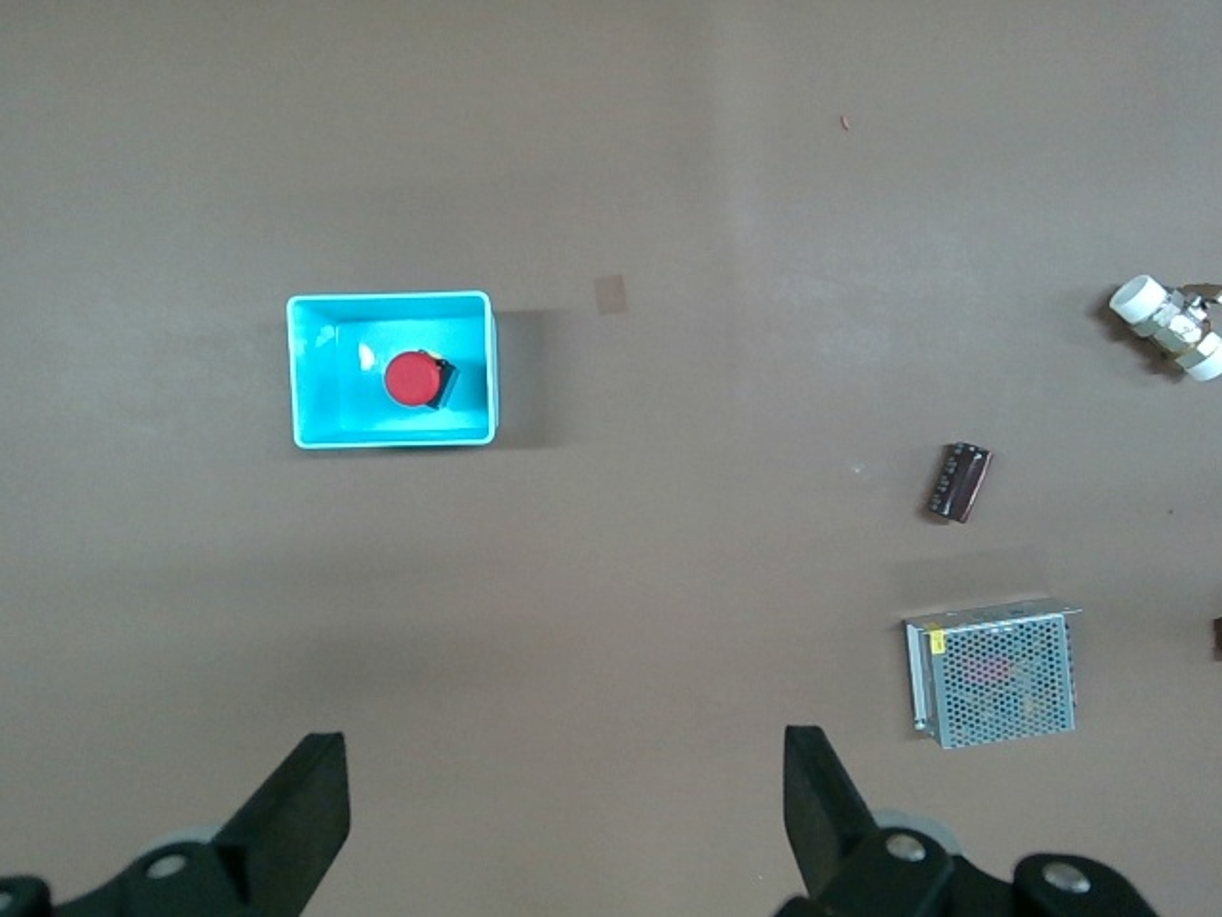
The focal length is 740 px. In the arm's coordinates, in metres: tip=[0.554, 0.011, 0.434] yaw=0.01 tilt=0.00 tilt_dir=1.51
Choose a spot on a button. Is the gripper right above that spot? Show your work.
Button: at (409, 381)
Spot straight below the gripper: (605, 496)
Gap right in the image ≈ -0.133 m
Gap up in the image ≈ 0.093 m
Image right, in the arm's axes = (cos(yaw), sin(yaw)) = (cos(0.01), sin(0.01)) = (1.000, 0.010)
Image up, in the arm's axes = (-sin(yaw), cos(yaw)) = (-0.010, 1.000)
Move = gap right × image right + gap up × image up = -0.133 × (1.000, 0.010) + 0.093 × (-0.010, 1.000) = (-0.134, 0.092) m
Target = tip + move = (0.554, 0.011) + (-0.134, 0.092) = (0.420, 0.103) m
Distance to move = √((-0.134)² + 0.092²) = 0.163 m
Lined up (within 0.02 m)? 0.163 ≥ 0.02, so no
